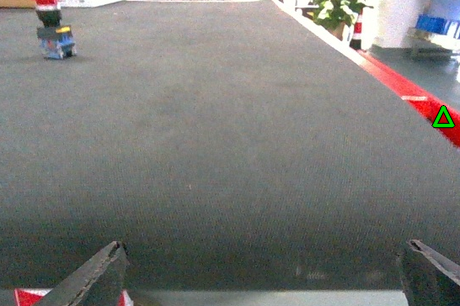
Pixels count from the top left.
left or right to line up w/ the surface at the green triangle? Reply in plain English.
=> The surface at the green triangle is positioned to the gripper's right.
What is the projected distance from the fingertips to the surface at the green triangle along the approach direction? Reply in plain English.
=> The gripper's remaining advance to be level with the surface at the green triangle is 232 millimetres.
